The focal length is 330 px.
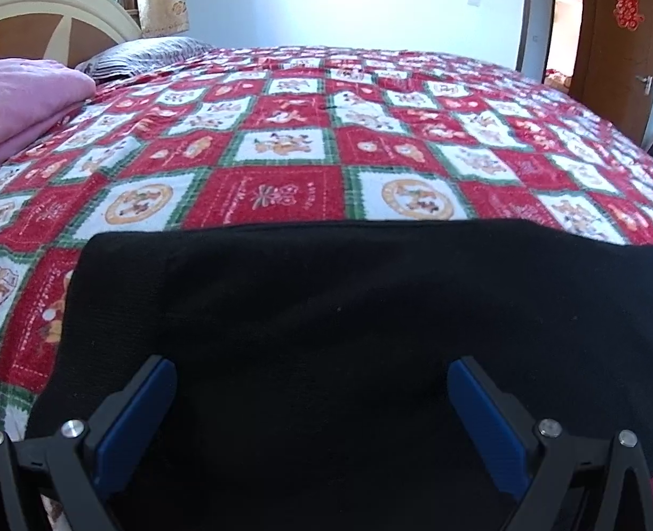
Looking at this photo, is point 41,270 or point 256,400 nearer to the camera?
point 256,400

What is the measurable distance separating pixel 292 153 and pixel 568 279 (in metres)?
0.220

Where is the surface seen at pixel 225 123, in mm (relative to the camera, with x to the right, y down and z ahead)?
(-112, -160, 329)

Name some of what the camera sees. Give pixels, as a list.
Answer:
- headboard (0, 2)

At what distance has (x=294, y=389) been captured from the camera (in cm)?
10.2

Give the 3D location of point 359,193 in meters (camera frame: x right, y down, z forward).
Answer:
(0.022, -0.047, 0.211)

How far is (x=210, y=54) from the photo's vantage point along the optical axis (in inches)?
39.70

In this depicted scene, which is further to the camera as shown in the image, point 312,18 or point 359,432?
point 312,18

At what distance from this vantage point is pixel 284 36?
1.835 m

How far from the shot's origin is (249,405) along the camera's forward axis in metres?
0.098

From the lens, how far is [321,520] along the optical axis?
0.253 feet

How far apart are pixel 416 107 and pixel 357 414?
0.460 m

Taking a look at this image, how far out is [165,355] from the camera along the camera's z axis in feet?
0.346

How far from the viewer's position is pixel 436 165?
0.880 ft

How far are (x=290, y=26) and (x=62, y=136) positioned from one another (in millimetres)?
2033

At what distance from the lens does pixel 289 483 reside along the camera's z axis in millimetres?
84

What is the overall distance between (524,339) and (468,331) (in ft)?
0.094

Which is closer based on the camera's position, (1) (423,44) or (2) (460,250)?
(2) (460,250)
